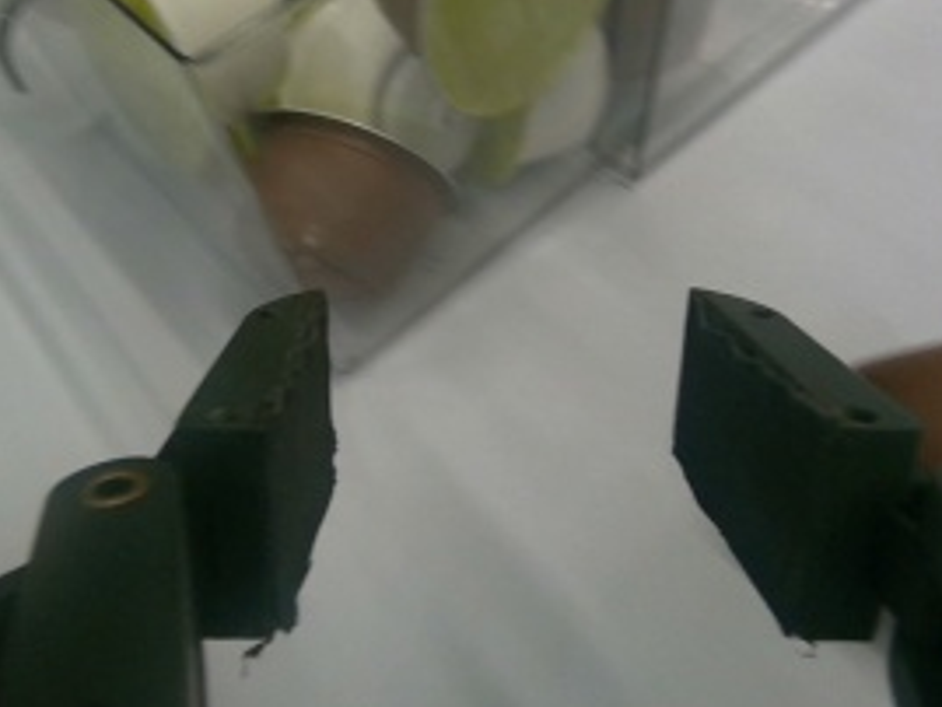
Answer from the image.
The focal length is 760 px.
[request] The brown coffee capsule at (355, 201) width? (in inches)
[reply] 1.7 in
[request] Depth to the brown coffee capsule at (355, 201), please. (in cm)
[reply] 16.6 cm
